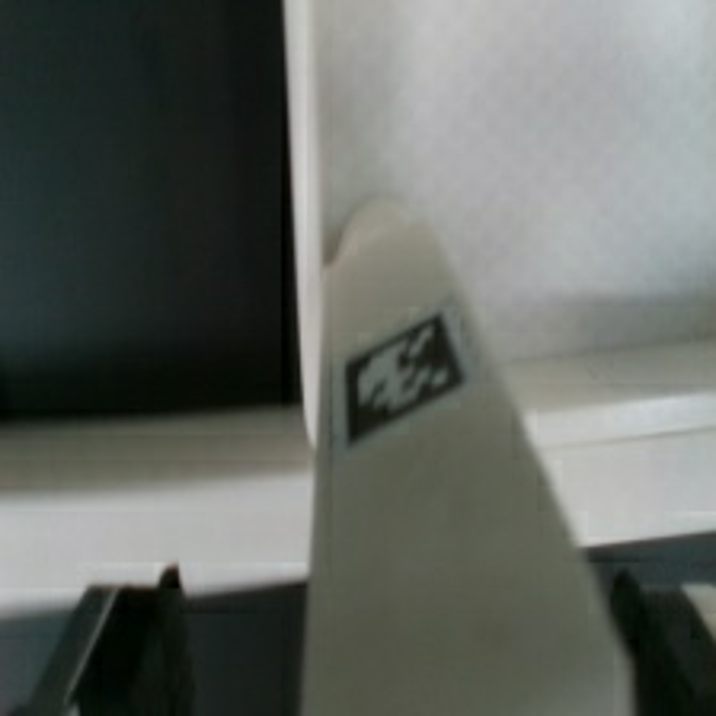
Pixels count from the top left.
The surface at x=212, y=148 is how far from the camera?
(1) 163 millimeters
(2) 263 millimeters
(3) 102 millimeters
Answer:
1
The surface at x=314, y=225 and the surface at x=27, y=369: which of them is farther from the lens?
(1) the surface at x=27, y=369
(2) the surface at x=314, y=225
Answer:
1
How far away from the viewer does the surface at x=193, y=36 sit?
(1) 60 millimeters
(2) 255 millimeters
(3) 157 millimeters
(4) 97 millimeters
Answer:
3
How far from the camera would you say the surface at x=94, y=174 is?
(1) 271 millimeters
(2) 164 millimeters
Answer:
2
From the camera, how far is the surface at x=621, y=180?
(1) 114 millimeters
(2) 167 millimeters
Answer:
2
What's the range from the camera to the surface at x=212, y=353?
(1) 95 millimeters
(2) 176 millimeters
Answer:
2
Distance from the surface at x=27, y=369 to the surface at x=621, y=180?
(1) 204 millimeters
(2) 407 millimeters
Answer:
1
distance the surface at x=212, y=353 and the surface at x=193, y=36
(1) 27 millimeters
(2) 58 millimeters
Answer:
2
